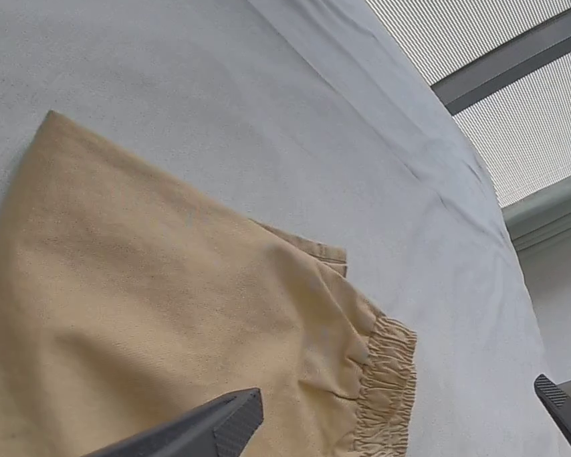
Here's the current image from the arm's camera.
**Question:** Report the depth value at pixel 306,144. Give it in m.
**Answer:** About 0.337m

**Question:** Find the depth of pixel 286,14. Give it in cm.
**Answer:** About 42.6cm

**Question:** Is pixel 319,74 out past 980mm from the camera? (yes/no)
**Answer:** No

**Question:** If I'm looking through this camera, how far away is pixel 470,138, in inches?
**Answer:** About 50.3in

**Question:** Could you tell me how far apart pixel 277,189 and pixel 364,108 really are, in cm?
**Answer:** About 28.3cm

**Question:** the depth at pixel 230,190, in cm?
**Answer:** About 24.8cm

